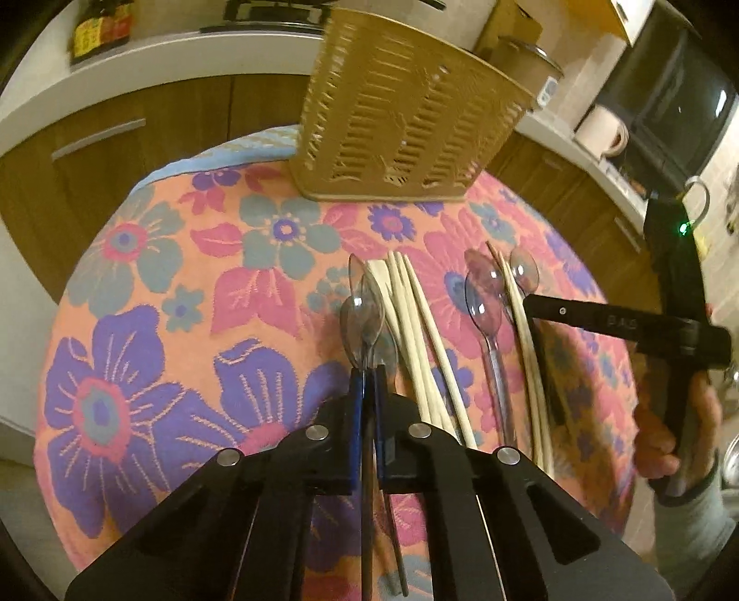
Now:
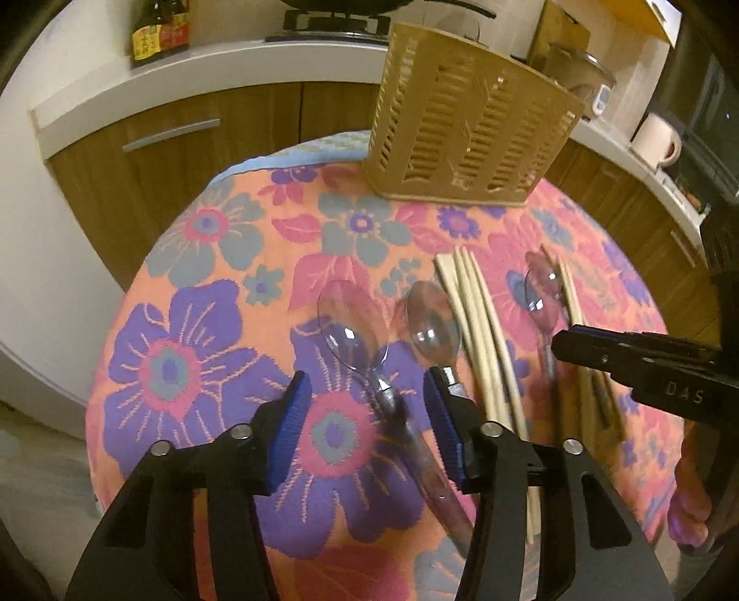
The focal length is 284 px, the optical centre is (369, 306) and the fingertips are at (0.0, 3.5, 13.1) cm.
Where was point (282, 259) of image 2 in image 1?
[202, 277]
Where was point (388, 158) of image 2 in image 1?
[316, 156]
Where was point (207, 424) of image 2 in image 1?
[144, 468]
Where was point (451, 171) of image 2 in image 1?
[384, 167]
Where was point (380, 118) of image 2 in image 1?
[309, 111]
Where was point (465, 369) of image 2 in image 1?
[403, 385]
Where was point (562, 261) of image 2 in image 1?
[504, 258]
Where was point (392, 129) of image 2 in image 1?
[321, 124]
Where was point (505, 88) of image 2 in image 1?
[446, 78]
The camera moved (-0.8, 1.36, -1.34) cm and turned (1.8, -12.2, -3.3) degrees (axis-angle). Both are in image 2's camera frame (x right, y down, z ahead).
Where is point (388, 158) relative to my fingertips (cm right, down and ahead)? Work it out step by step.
In image 1: (316, 156)
Lens distortion: large, but it has little effect on this depth
With the camera's turn undone = (316, 156) rotated by (-1.8, 12.2, 3.3) degrees = (386, 168)
Disparity in y = 168 − 158 = 10 px
Pixels from centre = 168 − 306 = -138 px
Depth = (focal length × move down − pixels from centre × move ahead) ÷ disparity = (284 × 1.36 − (-138) × (-1.34)) ÷ 10 = (386.24 − 184.92) ÷ 10 = 201.32 ÷ 10 = 20.1 cm
Right of the camera ≈ 1.5 cm
Down from the camera ≈ -11.6 cm
From the fingertips = (right, down, depth) − fingertips = (1.5, -11.6, 20.1) − (0.0, 3.5, 13.1) = (1.5, -15.1, 7.0) cm
If I closed now, would that point be between the fingertips? no
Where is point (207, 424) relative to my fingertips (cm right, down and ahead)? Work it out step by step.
In image 1: (144, 468)
Lens distortion: too large to triangulate
Depth by eye ≈ 11.5 cm
Right of the camera ≈ -8.0 cm
Down from the camera ≈ 5.8 cm
From the fingertips = (right, down, depth) − fingertips = (-8.0, 5.8, 11.5) − (0.0, 3.5, 13.1) = (-8.0, 2.3, -1.6) cm
If I closed now, would that point be between the fingertips? no
